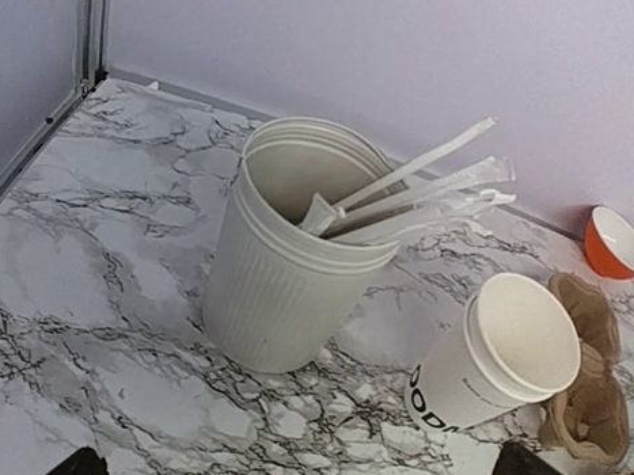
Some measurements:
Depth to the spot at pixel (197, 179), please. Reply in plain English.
The camera is separated from the spot at pixel (197, 179) by 43.5 cm.

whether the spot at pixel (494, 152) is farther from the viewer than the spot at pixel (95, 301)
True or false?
True

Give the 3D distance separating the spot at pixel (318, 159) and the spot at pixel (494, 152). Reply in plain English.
The direct distance between the spot at pixel (318, 159) and the spot at pixel (494, 152) works out to 34.5 cm.

